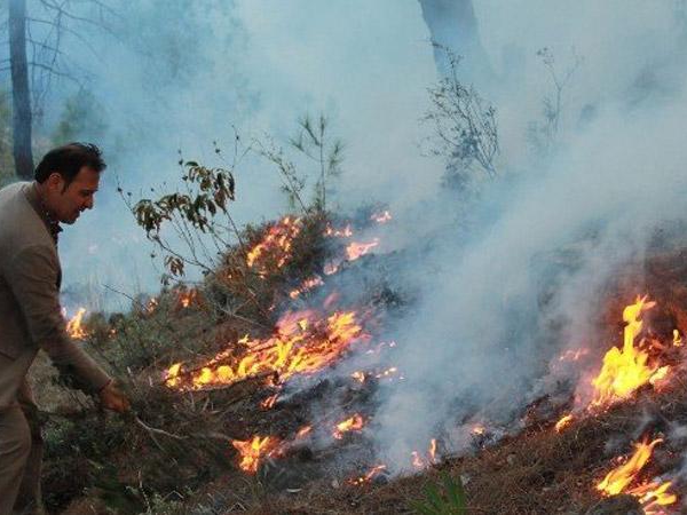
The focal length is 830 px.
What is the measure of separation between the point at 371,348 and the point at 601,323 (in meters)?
1.65

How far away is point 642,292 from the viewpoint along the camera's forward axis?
4474 mm

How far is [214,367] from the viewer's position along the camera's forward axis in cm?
601

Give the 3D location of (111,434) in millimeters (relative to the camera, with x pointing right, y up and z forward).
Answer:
(-1454, -1109, 5168)

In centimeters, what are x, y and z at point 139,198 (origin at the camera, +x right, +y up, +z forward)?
(-294, 85, 1188)

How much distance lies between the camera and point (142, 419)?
197 inches

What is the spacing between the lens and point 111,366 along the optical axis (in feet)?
18.7

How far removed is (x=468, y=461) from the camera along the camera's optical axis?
412 centimetres

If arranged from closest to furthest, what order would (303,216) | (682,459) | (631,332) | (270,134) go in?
(682,459) < (631,332) < (303,216) < (270,134)

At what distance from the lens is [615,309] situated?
4.54 meters

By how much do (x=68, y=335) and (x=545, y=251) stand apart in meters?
2.95

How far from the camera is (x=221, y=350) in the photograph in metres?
6.30

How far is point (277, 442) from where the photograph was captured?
5059 millimetres

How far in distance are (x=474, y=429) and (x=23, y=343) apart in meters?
2.41

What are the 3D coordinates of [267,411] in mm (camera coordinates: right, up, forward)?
(-494, -998, 5361)

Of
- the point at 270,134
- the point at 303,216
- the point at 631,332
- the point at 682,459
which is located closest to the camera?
the point at 682,459

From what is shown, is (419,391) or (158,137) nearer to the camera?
(419,391)

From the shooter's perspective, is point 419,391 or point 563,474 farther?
point 419,391

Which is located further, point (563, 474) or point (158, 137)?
point (158, 137)

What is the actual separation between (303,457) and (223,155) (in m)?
7.43

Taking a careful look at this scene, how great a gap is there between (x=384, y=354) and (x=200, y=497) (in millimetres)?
1621

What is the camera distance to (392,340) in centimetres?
568

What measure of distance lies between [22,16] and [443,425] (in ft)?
28.8
